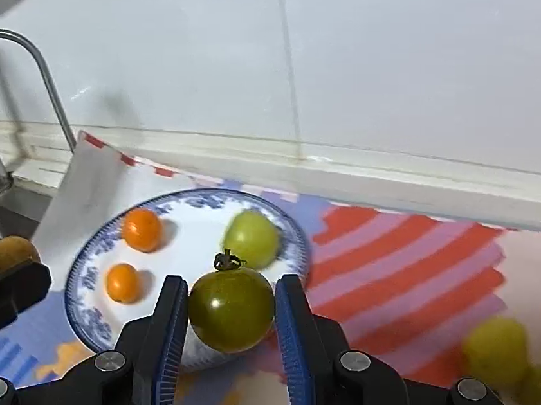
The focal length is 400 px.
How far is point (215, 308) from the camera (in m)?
0.115
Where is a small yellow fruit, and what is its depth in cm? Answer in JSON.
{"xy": [8, 252], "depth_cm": 15.0}
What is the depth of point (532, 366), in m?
0.181
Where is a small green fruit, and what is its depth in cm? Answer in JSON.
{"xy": [495, 348], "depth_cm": 18.6}
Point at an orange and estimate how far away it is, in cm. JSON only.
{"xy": [141, 229], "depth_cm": 36.3}
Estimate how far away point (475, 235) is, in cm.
30.5
